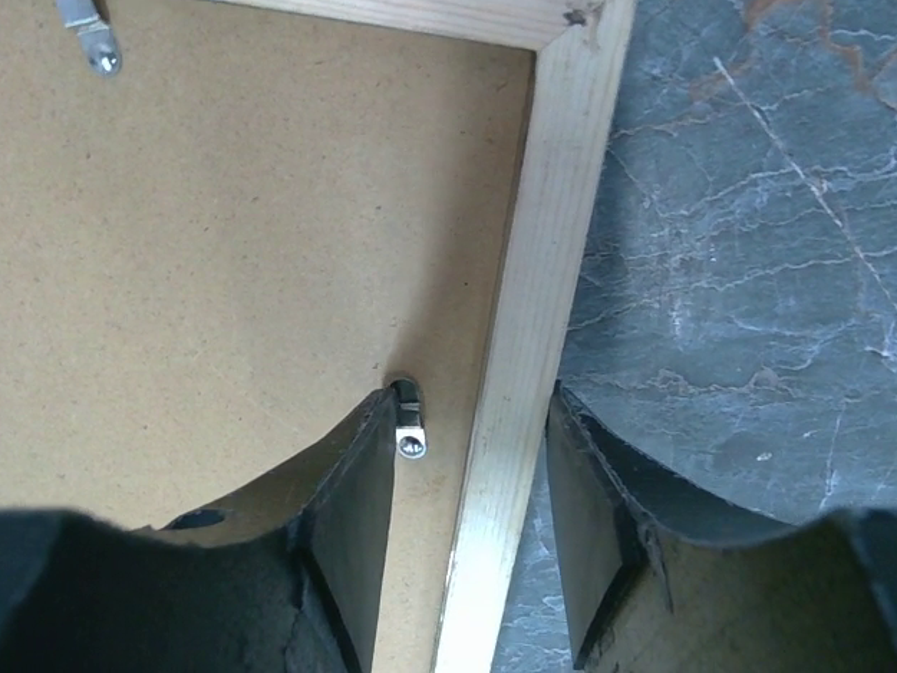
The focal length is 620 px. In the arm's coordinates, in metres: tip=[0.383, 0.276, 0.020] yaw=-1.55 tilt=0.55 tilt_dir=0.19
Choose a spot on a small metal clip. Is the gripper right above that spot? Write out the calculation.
Small metal clip: at (411, 429)
Going straight down, the gripper lands at: (470, 400)
Gap right in the picture ≈ -0.015 m
Gap up in the picture ≈ -0.010 m
Picture right, in the arm's axes = (cos(yaw), sin(yaw)) = (cos(-1.55), sin(-1.55)) = (0.021, -1.000)
Picture up, in the arm's axes = (-sin(yaw), cos(yaw)) = (1.000, 0.021)
Move = gap right * picture right + gap up * picture up = -0.015 * (0.021, -1.000) + (-0.010) * (1.000, 0.021) = (-0.010, 0.015) m
Goal = tip + move = (0.383, 0.276) + (-0.010, 0.015) = (0.373, 0.291) m
Distance to move = sqrt((-0.010)^2 + 0.015^2) = 0.018 m
Lined up (within 0.02 m)? 0.018 < 0.02, so yes
